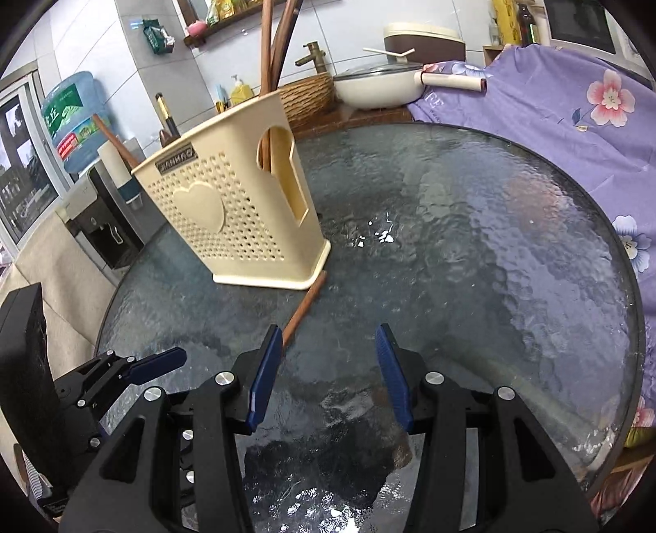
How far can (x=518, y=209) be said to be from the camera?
0.214 metres

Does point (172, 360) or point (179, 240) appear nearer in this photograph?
point (172, 360)

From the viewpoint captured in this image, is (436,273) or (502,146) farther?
(502,146)

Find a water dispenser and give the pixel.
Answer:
[74,122]

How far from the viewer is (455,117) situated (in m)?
0.511

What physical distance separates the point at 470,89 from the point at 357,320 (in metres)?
0.637

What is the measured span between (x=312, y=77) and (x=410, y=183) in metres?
0.582

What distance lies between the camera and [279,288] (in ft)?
0.770

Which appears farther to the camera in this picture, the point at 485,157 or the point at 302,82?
the point at 302,82

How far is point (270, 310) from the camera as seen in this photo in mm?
220

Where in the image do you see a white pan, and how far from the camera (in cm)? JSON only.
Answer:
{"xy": [377, 85], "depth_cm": 53.8}

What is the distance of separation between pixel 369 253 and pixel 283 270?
0.265ft

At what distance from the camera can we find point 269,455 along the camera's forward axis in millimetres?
130

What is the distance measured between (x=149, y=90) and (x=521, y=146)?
109.4 centimetres

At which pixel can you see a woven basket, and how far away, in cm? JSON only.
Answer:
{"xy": [308, 98], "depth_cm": 63.2}

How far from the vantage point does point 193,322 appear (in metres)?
0.237

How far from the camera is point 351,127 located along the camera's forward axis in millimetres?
560

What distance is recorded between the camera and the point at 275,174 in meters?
0.165

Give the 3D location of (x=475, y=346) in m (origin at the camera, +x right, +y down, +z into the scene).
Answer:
(0.101, 0.055, 0.144)

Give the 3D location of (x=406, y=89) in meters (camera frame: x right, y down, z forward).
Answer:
(0.216, -0.476, 0.541)
